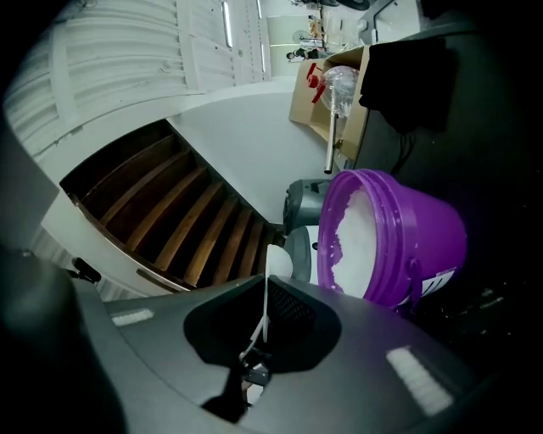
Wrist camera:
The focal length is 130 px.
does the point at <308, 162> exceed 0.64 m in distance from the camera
Yes.
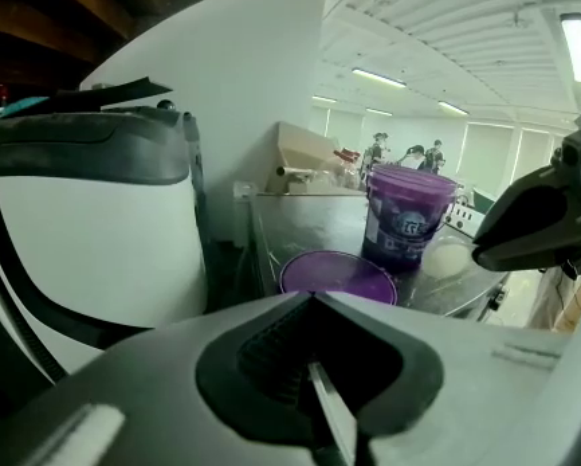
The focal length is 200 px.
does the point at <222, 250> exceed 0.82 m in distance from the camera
Yes.
